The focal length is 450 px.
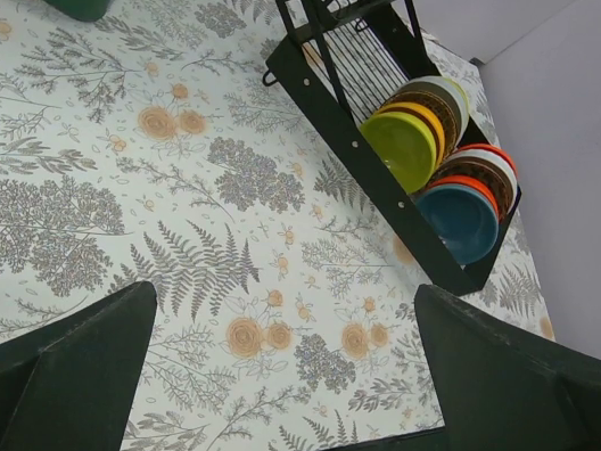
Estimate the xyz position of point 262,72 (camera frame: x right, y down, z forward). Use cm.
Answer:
(-5.0, -19.9, 58.4)

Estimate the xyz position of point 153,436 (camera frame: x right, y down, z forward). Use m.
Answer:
(-0.121, 0.173, 0.355)

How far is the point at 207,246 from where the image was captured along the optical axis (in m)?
0.447

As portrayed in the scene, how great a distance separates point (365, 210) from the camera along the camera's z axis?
0.611 meters

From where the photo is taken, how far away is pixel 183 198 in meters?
0.450

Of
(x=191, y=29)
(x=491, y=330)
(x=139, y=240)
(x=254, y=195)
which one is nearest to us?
(x=491, y=330)

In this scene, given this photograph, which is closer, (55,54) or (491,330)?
(491,330)

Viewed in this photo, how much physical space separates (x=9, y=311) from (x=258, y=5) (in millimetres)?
508

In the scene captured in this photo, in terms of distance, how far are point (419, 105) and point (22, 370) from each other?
1.876 ft

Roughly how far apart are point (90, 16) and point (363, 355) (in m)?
0.468

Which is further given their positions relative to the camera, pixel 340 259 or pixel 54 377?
pixel 340 259

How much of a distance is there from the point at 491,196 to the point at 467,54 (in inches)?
22.08

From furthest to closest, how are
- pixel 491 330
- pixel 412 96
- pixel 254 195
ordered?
pixel 412 96 → pixel 254 195 → pixel 491 330

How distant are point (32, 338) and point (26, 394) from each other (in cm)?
2.0

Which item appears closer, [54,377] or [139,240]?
[54,377]

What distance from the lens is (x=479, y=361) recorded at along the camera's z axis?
0.331 feet

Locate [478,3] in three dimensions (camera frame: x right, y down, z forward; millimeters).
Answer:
(350, -435, 890)

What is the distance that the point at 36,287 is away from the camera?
0.344m

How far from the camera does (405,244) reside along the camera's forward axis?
591mm

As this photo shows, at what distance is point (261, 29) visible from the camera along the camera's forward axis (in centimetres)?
61.4

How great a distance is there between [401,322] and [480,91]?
63.0 centimetres

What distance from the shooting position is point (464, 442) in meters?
0.108

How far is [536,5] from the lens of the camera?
35.67 inches
